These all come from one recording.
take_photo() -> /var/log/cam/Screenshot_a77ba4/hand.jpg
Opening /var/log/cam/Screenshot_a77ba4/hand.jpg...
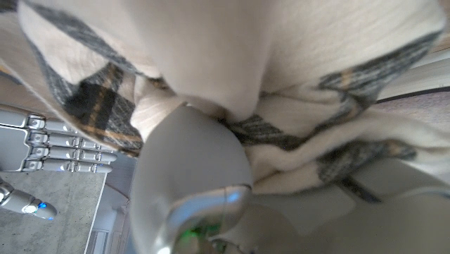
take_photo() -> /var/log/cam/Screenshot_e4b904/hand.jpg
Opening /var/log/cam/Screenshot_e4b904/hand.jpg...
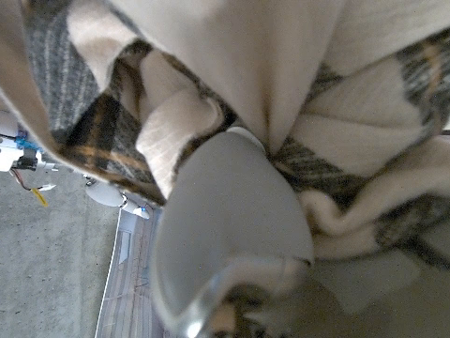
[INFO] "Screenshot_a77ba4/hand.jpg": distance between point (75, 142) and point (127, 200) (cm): 56.0
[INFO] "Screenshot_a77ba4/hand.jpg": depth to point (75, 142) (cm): 25.7
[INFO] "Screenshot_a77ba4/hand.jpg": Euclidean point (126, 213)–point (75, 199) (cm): 21.2
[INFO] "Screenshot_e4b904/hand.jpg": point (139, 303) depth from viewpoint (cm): 89.0
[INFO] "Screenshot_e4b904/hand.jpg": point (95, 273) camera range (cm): 91.6
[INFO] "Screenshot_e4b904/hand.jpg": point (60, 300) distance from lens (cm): 81.1
